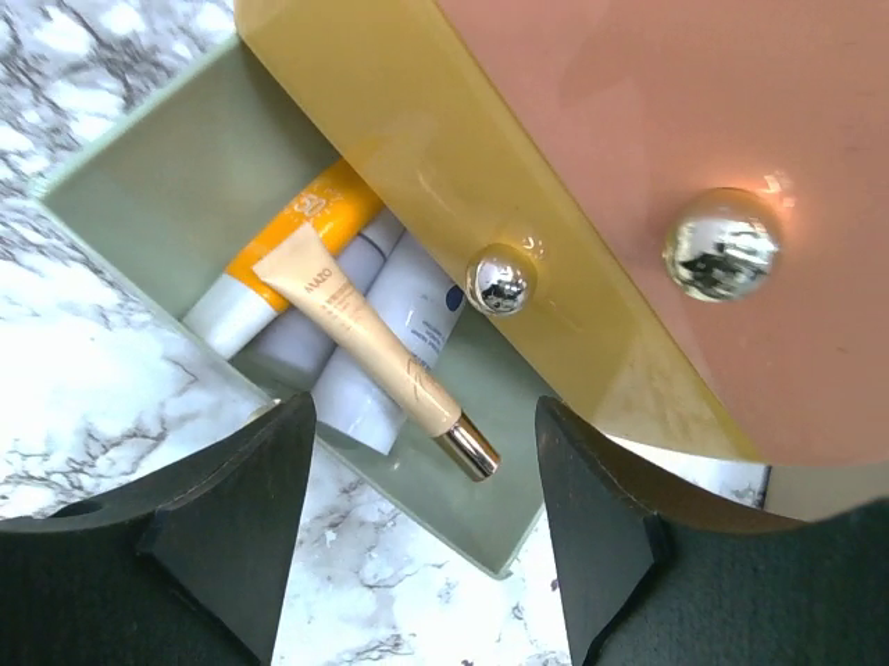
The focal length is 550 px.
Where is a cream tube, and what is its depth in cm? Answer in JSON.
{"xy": [297, 269], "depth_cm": 20.8}
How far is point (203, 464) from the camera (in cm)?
9.5
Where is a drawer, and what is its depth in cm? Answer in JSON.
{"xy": [550, 131], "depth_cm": 11.3}
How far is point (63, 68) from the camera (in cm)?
22.3
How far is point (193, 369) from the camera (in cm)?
25.2
